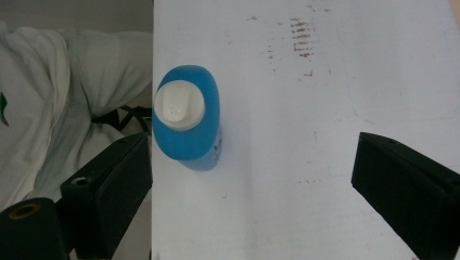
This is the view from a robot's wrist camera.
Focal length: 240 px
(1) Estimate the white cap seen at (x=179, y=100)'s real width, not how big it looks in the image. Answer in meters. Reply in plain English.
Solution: I'd say 0.032 m.
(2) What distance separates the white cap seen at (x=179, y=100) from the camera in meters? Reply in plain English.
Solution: The depth is 0.147 m.
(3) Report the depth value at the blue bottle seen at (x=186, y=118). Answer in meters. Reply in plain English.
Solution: Close to 0.148 m.
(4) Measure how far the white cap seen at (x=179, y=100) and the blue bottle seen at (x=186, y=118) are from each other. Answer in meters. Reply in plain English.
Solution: About 0.012 m apart.
